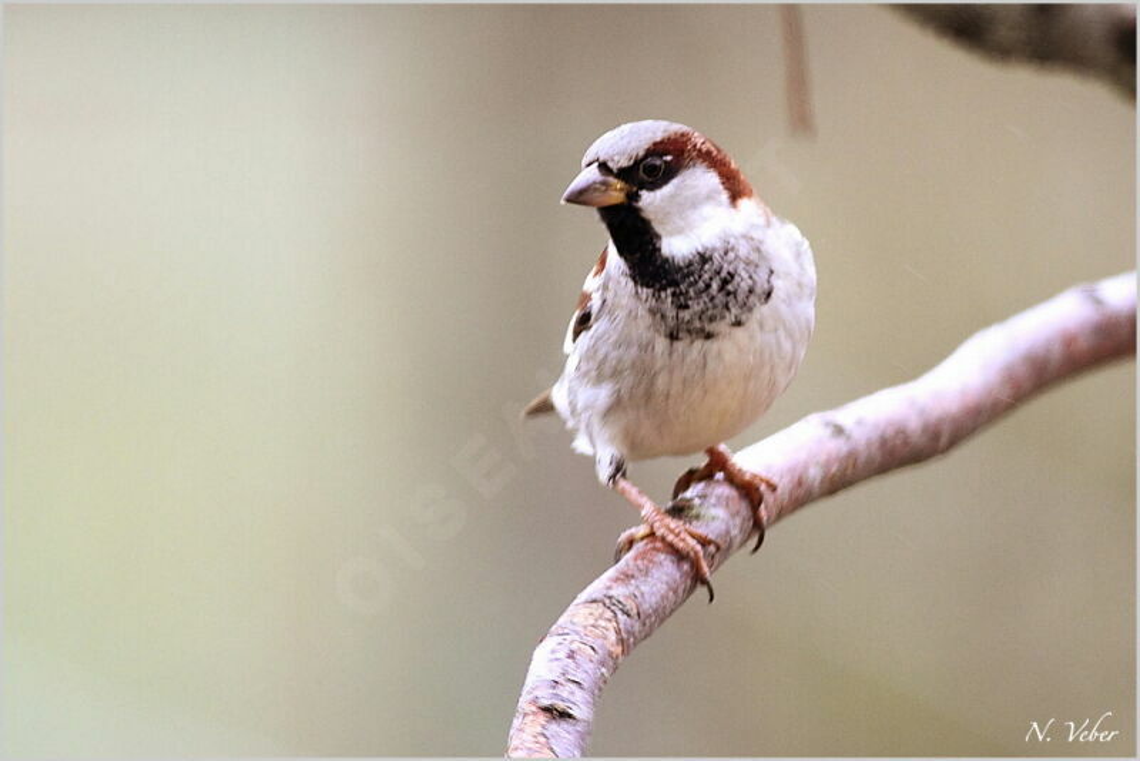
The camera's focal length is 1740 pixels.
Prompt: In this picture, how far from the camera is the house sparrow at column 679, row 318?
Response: 35.4 centimeters

